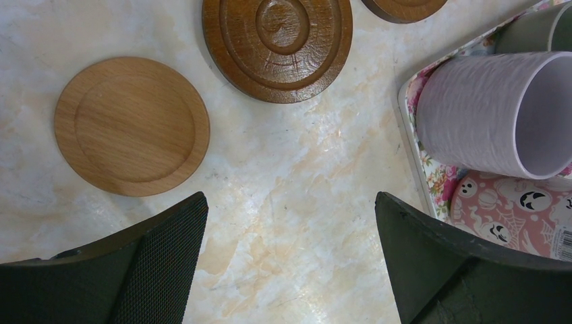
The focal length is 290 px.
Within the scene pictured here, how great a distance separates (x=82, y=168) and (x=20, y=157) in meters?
0.034

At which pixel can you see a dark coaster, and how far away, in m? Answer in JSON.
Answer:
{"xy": [276, 44], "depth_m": 0.207}

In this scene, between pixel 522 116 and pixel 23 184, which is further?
pixel 522 116

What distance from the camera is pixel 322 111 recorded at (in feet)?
0.784

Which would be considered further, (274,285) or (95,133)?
(274,285)

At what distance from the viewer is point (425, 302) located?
0.094 meters

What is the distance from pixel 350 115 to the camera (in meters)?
0.249

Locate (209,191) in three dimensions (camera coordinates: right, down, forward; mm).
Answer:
(-61, 22, 219)

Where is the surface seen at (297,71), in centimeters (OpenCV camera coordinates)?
(0.5, -6.7, 21.5)

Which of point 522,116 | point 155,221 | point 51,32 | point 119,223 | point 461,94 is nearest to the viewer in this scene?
point 155,221

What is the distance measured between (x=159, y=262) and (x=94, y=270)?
32mm

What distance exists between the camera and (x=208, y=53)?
0.199m

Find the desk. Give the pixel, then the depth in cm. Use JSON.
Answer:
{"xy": [303, 223], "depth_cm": 25.5}

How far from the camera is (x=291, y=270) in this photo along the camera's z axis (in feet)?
0.855

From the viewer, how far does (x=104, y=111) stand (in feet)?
0.588

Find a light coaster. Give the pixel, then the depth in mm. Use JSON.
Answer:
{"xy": [131, 126], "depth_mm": 186}

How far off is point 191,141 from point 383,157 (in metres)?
0.170

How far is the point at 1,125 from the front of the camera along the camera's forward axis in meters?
0.167

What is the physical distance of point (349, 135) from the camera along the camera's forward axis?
253 millimetres

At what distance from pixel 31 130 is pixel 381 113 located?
0.253 metres
